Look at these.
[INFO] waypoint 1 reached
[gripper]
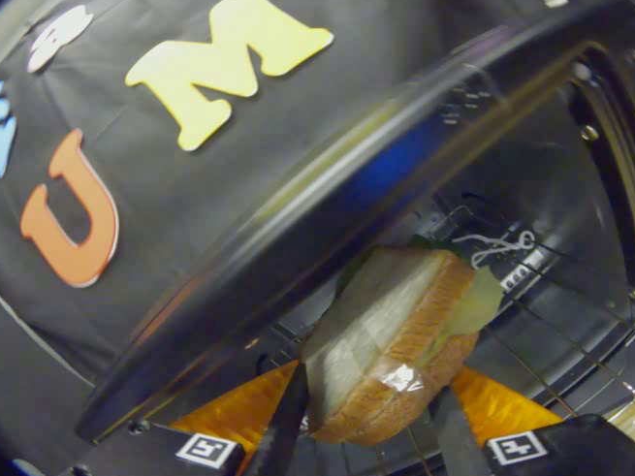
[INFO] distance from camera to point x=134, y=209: 516 millimeters.
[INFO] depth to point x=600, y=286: 113 millimeters.
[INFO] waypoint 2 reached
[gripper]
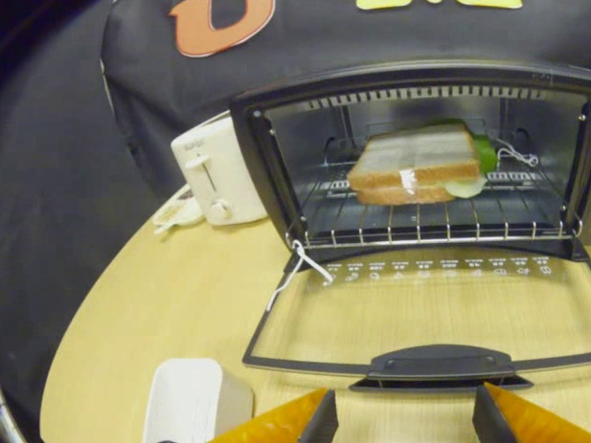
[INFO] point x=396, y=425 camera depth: 135 millimeters.
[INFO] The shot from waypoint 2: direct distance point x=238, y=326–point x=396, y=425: 160 millimeters.
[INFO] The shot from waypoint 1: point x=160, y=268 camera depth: 530 millimeters.
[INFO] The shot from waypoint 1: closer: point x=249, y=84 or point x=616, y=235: Point x=616, y=235.
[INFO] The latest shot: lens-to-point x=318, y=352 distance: 204 millimeters.
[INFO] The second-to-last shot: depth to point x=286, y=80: 482 millimeters.
